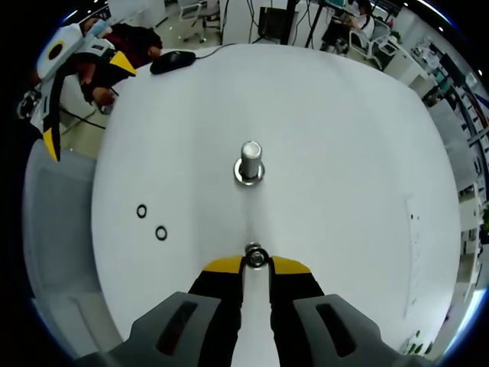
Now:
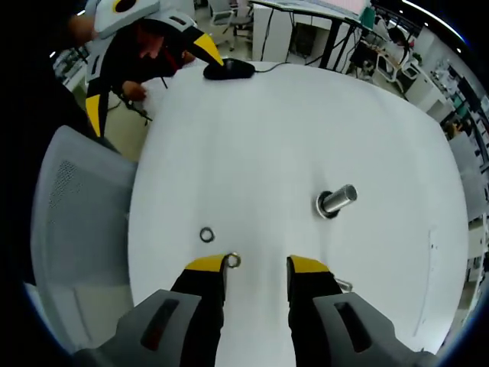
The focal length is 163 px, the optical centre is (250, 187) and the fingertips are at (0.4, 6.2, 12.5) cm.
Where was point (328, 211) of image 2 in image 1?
[249, 177]
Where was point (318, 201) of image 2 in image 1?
[240, 169]
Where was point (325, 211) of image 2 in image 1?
[246, 177]
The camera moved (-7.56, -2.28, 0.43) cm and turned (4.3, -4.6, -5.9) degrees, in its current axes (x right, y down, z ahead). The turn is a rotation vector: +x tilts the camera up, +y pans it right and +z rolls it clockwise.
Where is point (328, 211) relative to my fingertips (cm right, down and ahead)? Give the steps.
Match in image 1: (249, 177)
Lens distortion: too large to triangulate
Depth by eye: about 17.1 cm
Right of the camera: about 9.1 cm
Down from the camera: about 2.8 cm
From the fingertips = (right, down, depth) - fingertips = (9.1, 2.8, 17.1) - (0.4, 6.2, 12.5) = (8.7, -3.4, 4.6) cm
Between the fingers? no
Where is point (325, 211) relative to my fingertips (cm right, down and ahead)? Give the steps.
Match in image 1: (246, 177)
Lens distortion: too large to triangulate
Depth by eye: about 17.5 cm
Right of the camera: about 8.9 cm
Down from the camera: about 2.9 cm
From the fingertips = (right, down, depth) - fingertips = (8.9, 2.9, 17.5) - (0.4, 6.2, 12.5) = (8.5, -3.3, 5.0) cm
Between the fingers? no
